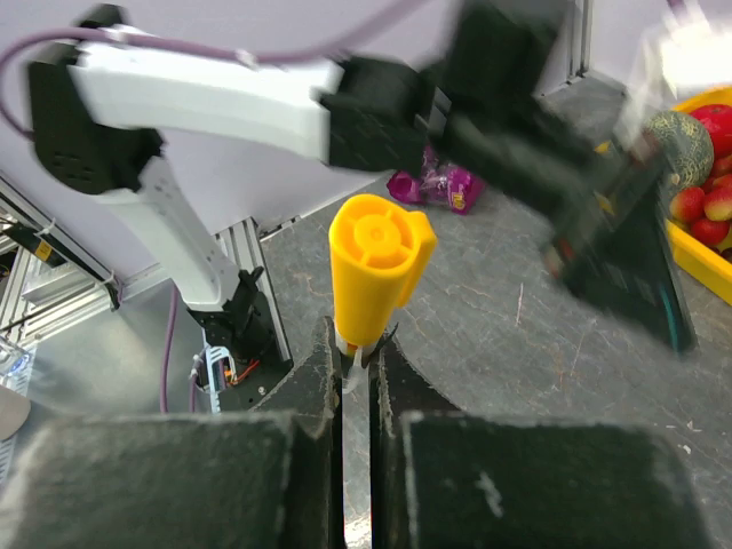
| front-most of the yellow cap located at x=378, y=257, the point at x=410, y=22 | the yellow cap located at x=378, y=257 |
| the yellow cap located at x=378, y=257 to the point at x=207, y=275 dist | 472 millimetres |
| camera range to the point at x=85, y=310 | 864 millimetres |
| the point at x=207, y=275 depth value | 506 millimetres |
